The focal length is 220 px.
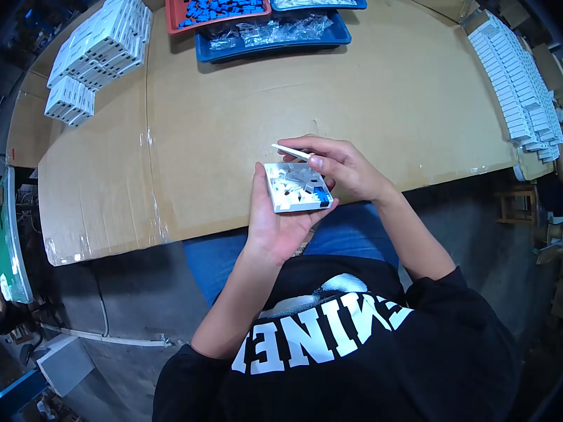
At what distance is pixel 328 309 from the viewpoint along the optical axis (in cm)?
28.2

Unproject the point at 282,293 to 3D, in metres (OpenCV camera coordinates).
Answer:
(0.003, 0.153, 0.382)

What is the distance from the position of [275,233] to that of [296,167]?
0.379 feet

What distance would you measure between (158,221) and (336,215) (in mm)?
399

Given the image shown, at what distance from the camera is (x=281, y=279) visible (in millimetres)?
386

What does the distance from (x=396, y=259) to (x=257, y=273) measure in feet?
1.057

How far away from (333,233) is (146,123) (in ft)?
1.672

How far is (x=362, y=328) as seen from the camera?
0.246 m

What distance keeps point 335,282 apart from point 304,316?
5.08 inches

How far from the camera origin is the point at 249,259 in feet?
0.946

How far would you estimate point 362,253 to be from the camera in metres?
0.429

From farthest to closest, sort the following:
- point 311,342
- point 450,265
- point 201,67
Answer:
point 201,67, point 450,265, point 311,342

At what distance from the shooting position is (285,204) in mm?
297

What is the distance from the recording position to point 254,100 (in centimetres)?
41.2

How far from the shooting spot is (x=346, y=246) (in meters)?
0.446

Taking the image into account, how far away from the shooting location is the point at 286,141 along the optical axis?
300 mm

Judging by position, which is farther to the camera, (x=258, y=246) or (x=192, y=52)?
(x=192, y=52)

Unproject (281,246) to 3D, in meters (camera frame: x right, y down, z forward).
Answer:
(0.000, 0.048, 0.291)

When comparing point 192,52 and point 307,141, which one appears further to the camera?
point 192,52

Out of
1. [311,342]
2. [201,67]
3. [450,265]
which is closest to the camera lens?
[311,342]

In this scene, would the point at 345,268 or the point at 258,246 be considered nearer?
the point at 258,246

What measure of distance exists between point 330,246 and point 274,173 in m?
0.219

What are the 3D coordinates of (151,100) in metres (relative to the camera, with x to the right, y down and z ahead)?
(-0.311, -0.271, 0.404)
